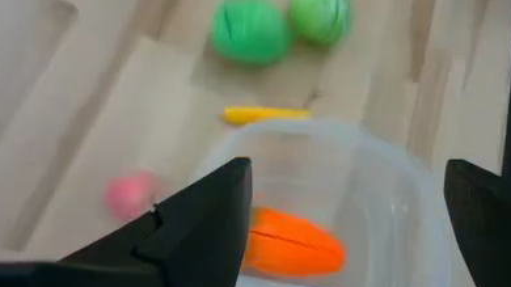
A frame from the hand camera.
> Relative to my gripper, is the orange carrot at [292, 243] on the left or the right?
Left.
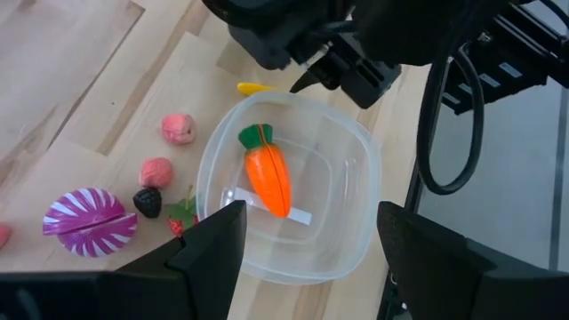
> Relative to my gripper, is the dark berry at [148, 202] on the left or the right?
Left.
